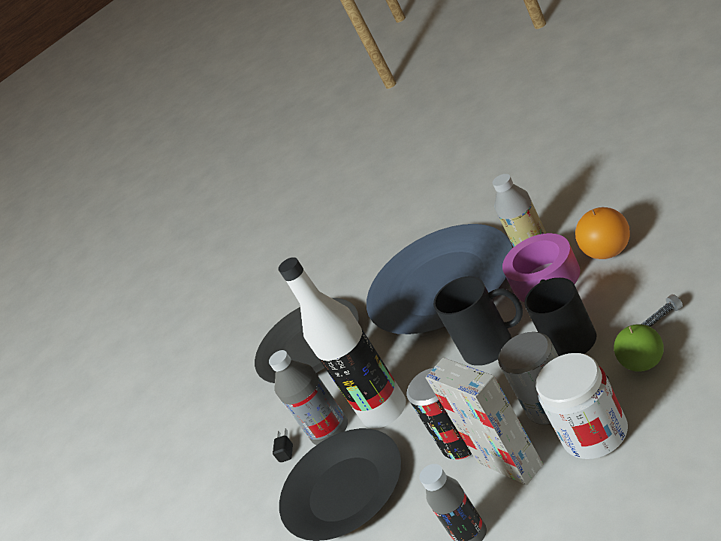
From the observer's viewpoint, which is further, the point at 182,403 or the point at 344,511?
the point at 182,403

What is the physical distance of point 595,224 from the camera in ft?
4.784

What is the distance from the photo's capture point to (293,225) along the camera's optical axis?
205.0cm

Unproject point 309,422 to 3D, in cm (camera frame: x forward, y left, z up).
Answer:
(144.6, 7.7, -22.7)

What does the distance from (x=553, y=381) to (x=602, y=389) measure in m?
0.059

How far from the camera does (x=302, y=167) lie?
7.350ft

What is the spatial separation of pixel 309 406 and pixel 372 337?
23.5 cm

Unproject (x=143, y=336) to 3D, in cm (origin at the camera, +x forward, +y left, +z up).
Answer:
(198.4, 44.3, -13.6)

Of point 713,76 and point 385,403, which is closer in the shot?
point 385,403

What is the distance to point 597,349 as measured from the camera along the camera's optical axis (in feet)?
4.467

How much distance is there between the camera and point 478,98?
209.5 centimetres

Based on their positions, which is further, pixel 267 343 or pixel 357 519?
pixel 267 343

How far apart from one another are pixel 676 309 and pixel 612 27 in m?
0.919

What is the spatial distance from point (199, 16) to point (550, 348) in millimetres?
2714

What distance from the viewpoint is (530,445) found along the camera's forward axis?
1227mm

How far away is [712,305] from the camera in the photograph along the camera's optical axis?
1.324 meters

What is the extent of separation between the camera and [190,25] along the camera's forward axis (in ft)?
11.716

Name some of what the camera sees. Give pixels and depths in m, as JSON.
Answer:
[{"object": "bottle", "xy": [516, 210], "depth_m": 1.537}, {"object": "jar", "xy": [581, 406], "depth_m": 1.164}]
